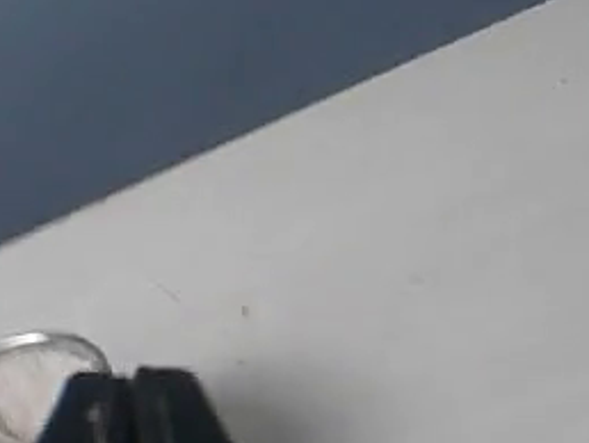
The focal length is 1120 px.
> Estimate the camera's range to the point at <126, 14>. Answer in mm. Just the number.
952
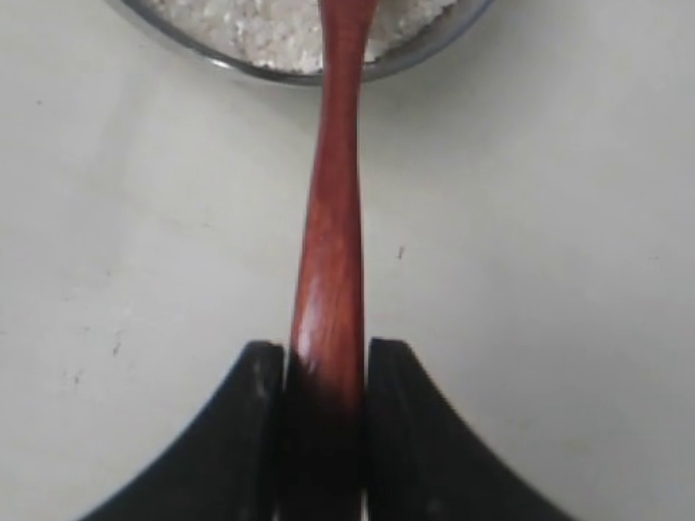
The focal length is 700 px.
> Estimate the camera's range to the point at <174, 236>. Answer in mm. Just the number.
230
